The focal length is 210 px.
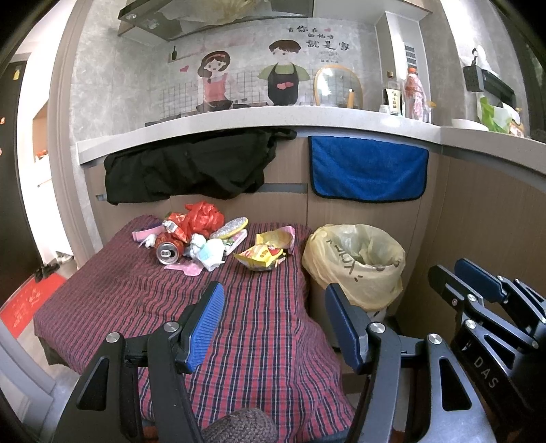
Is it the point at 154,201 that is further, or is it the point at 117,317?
the point at 154,201

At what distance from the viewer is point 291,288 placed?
1.210 feet

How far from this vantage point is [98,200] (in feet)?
2.206

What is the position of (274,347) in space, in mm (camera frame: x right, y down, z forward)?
(2, 161, 256)

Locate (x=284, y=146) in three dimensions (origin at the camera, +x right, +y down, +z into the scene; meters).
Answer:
(0.029, -0.223, 0.523)

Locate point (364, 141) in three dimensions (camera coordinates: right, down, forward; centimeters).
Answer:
(23.9, -23.5, 48.1)

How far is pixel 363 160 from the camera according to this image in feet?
1.639

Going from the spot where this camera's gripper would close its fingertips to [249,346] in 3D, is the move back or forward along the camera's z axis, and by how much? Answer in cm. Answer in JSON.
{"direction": "forward", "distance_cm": 12.7}

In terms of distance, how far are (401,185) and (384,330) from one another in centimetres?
56.9

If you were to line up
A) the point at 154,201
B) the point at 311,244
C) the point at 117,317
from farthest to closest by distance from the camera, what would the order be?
1. the point at 154,201
2. the point at 311,244
3. the point at 117,317

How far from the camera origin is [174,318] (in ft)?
0.954

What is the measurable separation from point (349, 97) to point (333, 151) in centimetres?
51.7

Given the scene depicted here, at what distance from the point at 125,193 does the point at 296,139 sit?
0.587 m

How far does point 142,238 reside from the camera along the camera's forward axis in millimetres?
522

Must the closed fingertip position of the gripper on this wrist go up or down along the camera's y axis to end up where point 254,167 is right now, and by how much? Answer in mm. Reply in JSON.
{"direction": "up", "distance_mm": 195}

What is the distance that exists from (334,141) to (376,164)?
0.131 metres

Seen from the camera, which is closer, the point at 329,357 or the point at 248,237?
the point at 329,357

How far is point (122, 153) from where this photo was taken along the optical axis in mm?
556

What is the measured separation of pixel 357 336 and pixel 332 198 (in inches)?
20.68

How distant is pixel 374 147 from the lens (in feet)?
1.579

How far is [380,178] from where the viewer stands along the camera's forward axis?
1.678 ft

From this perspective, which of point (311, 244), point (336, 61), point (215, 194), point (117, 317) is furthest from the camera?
point (336, 61)

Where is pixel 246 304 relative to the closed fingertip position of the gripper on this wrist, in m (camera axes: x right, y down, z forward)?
(-0.045, 0.089, 0.203)

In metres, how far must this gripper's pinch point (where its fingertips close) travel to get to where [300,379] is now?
0.204

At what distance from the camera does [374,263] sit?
48.0 cm

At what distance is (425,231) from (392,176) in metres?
0.244

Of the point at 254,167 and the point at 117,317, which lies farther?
the point at 254,167
